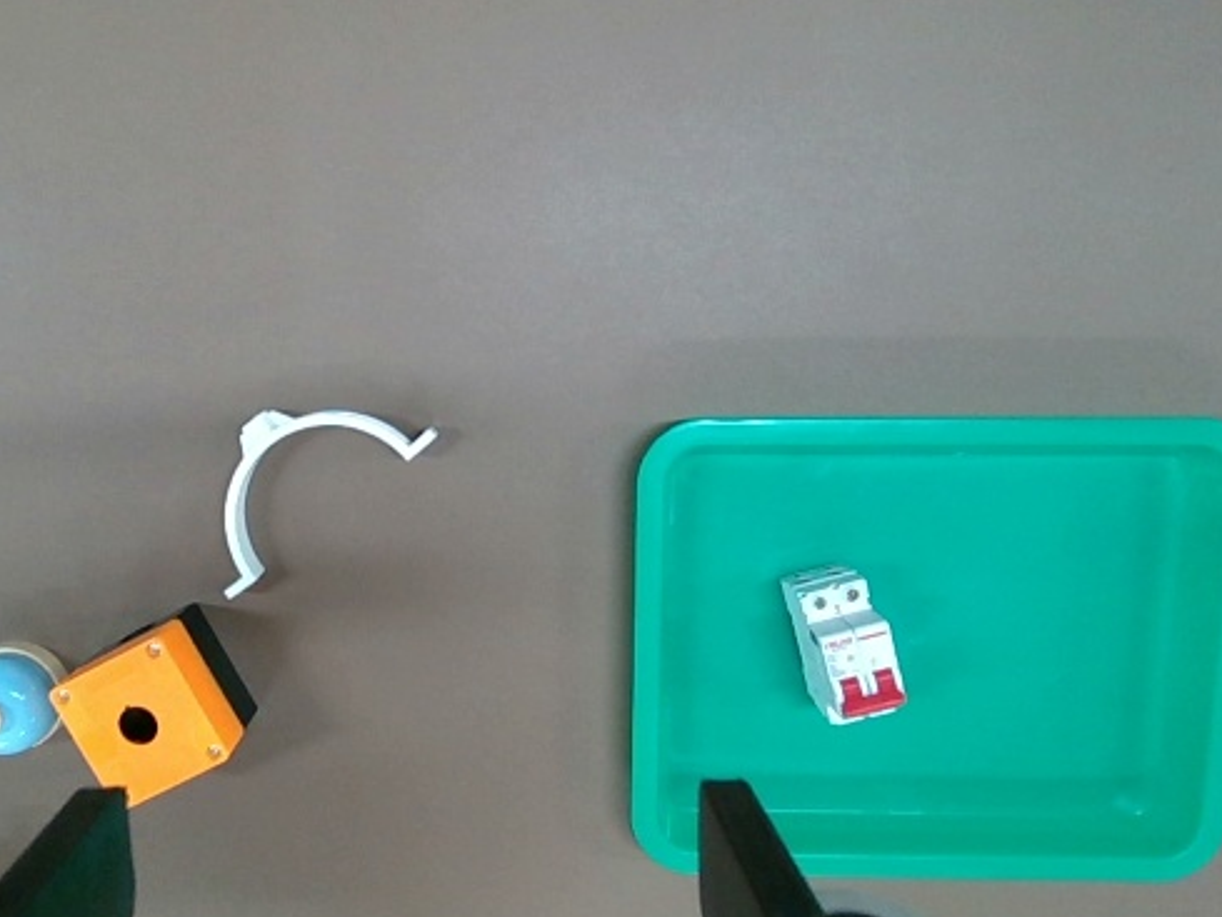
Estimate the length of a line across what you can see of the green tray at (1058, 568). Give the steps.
Actual size ~ 26.5 cm
Edges: (948, 421), (948, 875)
Apparent size = 875 - 421 = 454 px
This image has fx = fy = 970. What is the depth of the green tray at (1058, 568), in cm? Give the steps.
Depth = focal length * actual size / apparent size = 970 * 26.5 / 454 = 56.6 cm
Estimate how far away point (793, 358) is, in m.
0.54
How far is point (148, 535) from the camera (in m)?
0.57
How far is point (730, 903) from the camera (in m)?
0.13
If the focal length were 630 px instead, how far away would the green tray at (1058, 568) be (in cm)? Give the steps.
Depth = focal length * actual size / apparent size = 630 * 26.5 / 454 = 36.8 cm
